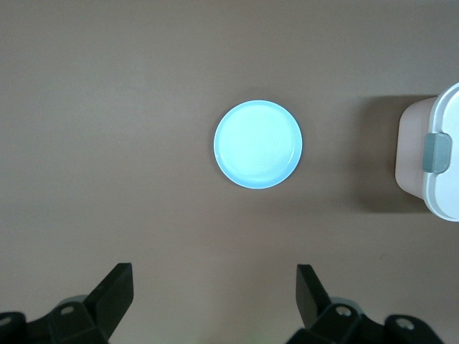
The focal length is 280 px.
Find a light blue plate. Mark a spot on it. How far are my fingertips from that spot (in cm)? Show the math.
Where the fingertips would meet: pixel (214, 280), depth: about 16.4 cm
Light blue plate: pixel (259, 141), depth: about 59.8 cm
Ahead = object depth - fingertip depth = 59.8 - 16.4 = 43.4 cm
Right of the fingertips: about 6.9 cm
Down from the fingertips: about -13.4 cm
Straight-line distance = sqrt(ahead^2 + right^2 + down^2) = sqrt(43.4^2 + 6.9^2 + (-13.4)^2) = 45.9 cm
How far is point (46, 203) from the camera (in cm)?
62.3
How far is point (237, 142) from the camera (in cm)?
59.7
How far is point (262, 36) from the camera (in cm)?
56.9
